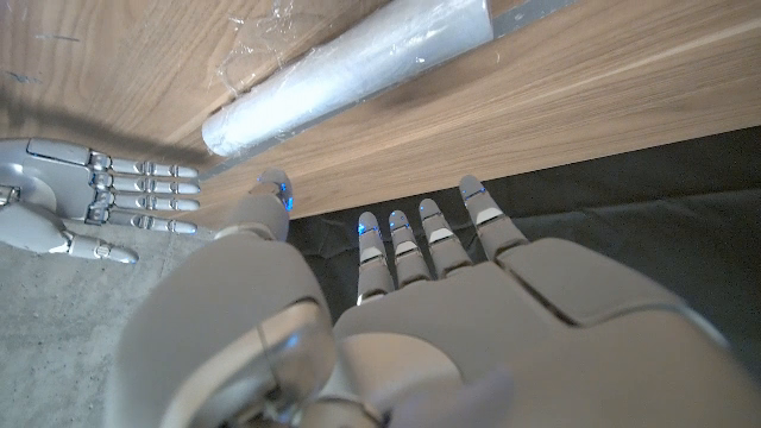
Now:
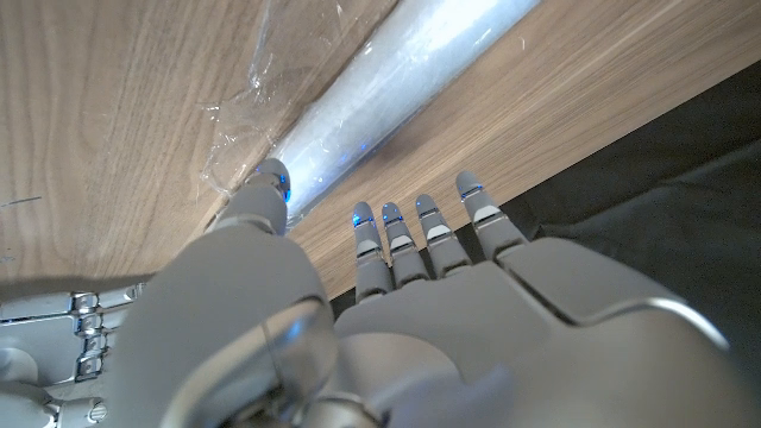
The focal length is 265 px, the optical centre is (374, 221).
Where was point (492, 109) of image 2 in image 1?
[467, 102]
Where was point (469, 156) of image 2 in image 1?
[442, 133]
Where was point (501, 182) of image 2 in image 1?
[467, 165]
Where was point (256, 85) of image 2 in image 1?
[276, 16]
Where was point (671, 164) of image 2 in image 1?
[593, 197]
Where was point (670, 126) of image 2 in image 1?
[608, 167]
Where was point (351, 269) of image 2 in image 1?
[327, 195]
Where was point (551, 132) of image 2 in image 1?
[513, 137]
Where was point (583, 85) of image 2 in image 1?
[543, 108]
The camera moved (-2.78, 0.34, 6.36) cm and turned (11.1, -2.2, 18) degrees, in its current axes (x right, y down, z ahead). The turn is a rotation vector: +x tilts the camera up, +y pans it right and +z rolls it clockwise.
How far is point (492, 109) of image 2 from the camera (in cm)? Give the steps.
Match in image 1: (467, 102)
Lens distortion: small, but non-square pixels can throw off triangulation
Depth by eye ~ 23.7 cm
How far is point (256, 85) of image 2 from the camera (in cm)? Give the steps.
Match in image 1: (276, 16)
Lens distortion: small, but non-square pixels can throw off triangulation
Depth by eye ~ 17.0 cm
